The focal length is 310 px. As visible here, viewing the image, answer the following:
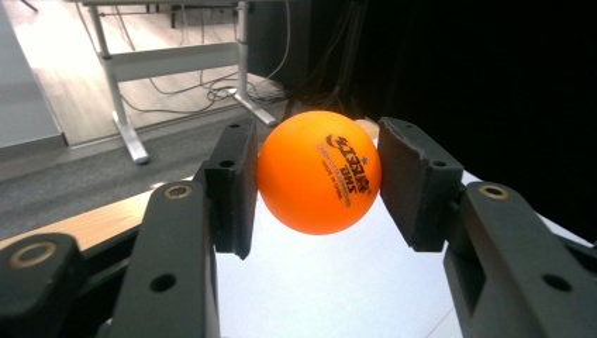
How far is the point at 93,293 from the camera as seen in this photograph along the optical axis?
0.209 feet

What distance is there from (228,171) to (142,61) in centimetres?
174.1

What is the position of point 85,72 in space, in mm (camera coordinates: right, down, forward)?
(-1550, -703, 2211)

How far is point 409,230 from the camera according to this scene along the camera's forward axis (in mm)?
92

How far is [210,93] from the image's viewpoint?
2206 mm

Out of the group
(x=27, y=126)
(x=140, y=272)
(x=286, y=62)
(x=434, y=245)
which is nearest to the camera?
(x=140, y=272)

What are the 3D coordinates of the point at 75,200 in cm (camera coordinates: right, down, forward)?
(-92.9, 13.5, 126.7)

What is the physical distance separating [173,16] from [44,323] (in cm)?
416.3

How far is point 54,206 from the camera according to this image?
1.232 m

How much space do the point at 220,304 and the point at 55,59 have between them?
283.0 centimetres

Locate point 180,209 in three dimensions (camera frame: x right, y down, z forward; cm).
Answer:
(-2.7, 0.9, 7.0)

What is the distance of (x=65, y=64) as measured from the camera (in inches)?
89.76

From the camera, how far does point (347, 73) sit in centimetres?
161.6

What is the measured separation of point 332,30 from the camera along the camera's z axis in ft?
5.666

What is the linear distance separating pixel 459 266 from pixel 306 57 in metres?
1.943

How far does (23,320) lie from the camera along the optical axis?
4.7cm

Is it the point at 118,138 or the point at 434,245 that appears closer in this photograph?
the point at 434,245

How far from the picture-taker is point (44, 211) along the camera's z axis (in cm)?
120.6

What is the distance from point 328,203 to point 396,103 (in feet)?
5.230

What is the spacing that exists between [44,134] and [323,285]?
166.7 cm

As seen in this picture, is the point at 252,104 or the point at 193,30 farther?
the point at 193,30

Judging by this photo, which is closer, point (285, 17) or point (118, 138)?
point (118, 138)

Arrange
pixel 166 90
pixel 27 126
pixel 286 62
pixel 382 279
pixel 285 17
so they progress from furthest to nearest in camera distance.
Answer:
1. pixel 166 90
2. pixel 286 62
3. pixel 285 17
4. pixel 27 126
5. pixel 382 279
